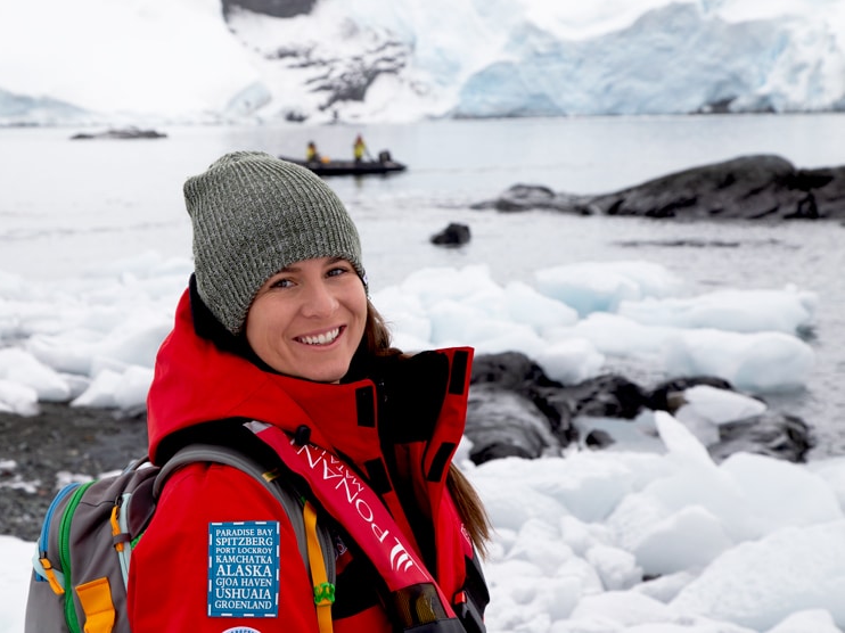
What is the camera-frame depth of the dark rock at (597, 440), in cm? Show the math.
Edge pixels: (585, 437), (615, 441)
Physical size across the line of sight ~ 19.9 cm
Size in pixels = sqrt((615 - 585)**2 + (441 - 437)**2) = 30 px
Focal length ~ 870 px
Depth = focal length * physical size / size in pixels = 870 * 19.9 / 30 = 577.1 cm
